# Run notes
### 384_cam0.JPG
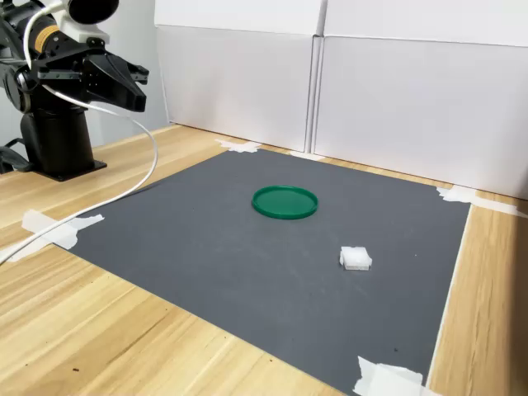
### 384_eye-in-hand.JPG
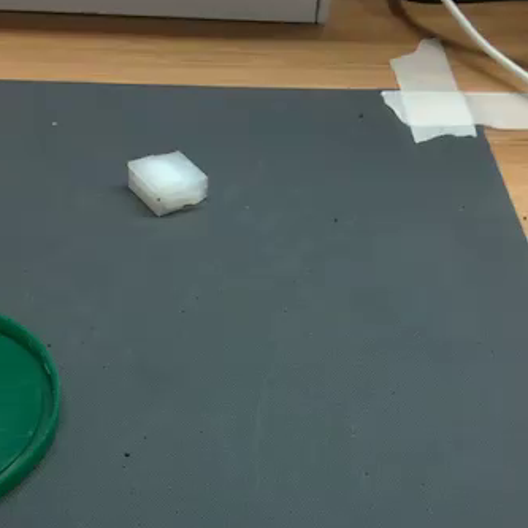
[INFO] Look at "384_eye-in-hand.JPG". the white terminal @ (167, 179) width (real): 29 mm
